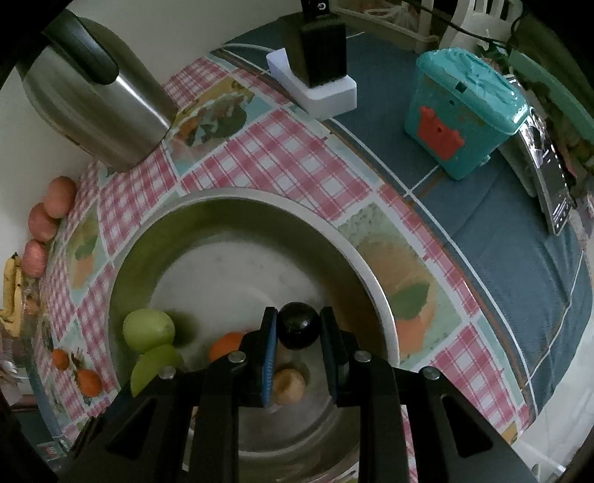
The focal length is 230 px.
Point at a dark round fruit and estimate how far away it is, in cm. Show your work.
Location: (299, 331)
Endpoints: (298, 301), (298, 350)
Span in the image = 350 - 301 = 49 px
Real span ≈ 2.6 cm
Distance from the camera = focal length * real span / span in the image = 230 * 2.6 / 49 = 12.2 cm
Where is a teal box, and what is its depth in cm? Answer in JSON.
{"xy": [464, 112], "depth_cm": 8.9}
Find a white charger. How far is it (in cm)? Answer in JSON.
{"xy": [332, 100], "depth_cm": 15.9}
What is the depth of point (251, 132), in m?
0.187
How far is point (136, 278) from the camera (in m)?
0.161
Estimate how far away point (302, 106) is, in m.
0.180
